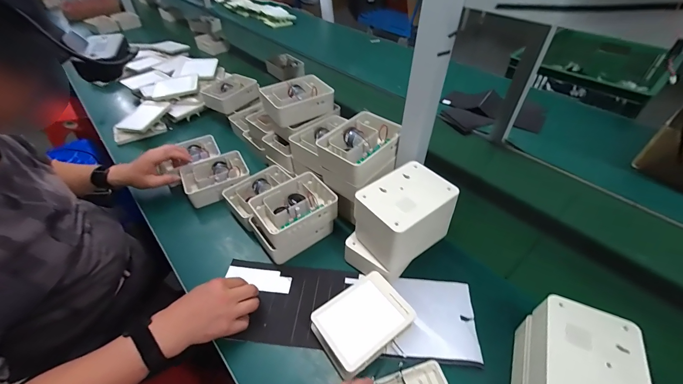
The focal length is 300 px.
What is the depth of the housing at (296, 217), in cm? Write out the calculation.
Endpoints: (259, 242), (336, 194)
Physical span ≈ 18.1 cm
Span in pixels = √((336 - 259)² + (242 - 194)²) = 91 px
Distance = focal length × physical span / span in pixels = 300 × 18.1 / 91 = 59.7 cm
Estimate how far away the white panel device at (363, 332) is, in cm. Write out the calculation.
Endpoints: (325, 351), (399, 294)
Physical span ≈ 14.8 cm
Span in pixels = √((399 - 325)² + (351 - 294)²) = 93 px
Distance = focal length × physical span / span in pixels = 300 × 14.8 / 93 = 47.7 cm
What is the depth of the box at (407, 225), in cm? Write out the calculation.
Endpoints: (368, 251), (450, 182)
Physical span ≈ 18.1 cm
Span in pixels = √((450 - 368)² + (251 - 182)²) = 107 px
Distance = focal length × physical span / span in pixels = 300 × 18.1 / 107 = 50.7 cm
